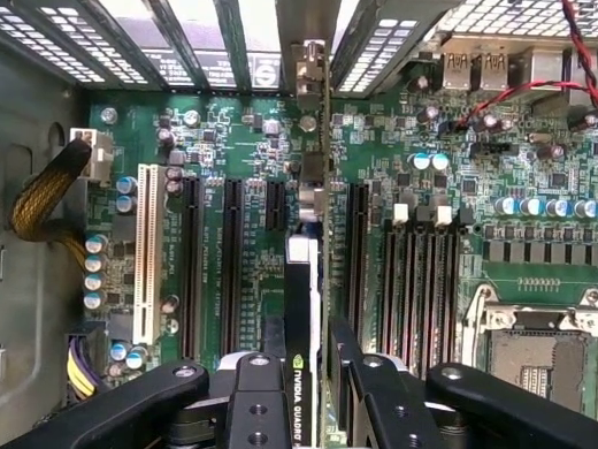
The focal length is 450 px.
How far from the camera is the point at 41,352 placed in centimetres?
19.8

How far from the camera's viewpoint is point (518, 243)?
0.232m

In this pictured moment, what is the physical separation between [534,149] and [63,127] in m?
0.235

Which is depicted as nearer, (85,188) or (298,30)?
(298,30)

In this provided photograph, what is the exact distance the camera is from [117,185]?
0.721 feet

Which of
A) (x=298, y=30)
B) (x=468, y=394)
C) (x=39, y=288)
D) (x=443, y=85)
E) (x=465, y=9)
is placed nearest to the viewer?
(x=468, y=394)

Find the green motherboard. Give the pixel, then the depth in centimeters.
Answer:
(478, 176), 23.4 centimeters

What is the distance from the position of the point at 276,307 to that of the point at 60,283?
107mm

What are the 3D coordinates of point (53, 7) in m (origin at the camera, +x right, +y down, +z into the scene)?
(-0.071, -0.063, 0.125)

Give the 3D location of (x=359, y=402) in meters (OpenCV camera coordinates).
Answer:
(0.013, 0.039, 0.101)

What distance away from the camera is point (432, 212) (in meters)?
0.219

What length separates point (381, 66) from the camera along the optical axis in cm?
17.6

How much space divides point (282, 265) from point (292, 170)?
1.88 inches

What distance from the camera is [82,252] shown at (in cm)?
22.1

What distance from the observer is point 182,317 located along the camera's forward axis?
22.4cm

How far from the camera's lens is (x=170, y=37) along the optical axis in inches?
6.04

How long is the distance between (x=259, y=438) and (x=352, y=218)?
6.19 inches

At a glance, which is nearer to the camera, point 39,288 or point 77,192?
point 39,288
